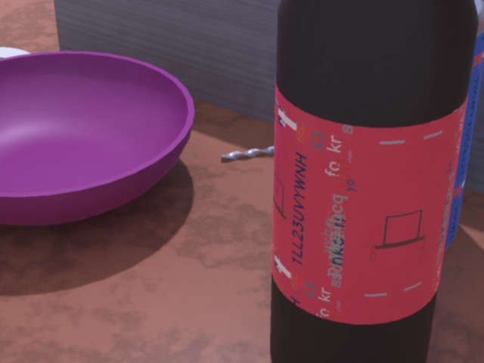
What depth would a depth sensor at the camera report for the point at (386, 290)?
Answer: About 0.291 metres from the camera.
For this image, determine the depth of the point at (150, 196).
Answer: It's about 0.434 metres away.
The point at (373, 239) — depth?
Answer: That's 0.279 metres.
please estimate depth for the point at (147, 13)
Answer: Roughly 0.510 metres.
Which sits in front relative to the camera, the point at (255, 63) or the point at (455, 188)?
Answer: Going with the point at (455, 188).
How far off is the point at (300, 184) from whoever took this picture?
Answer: Approximately 0.280 metres.
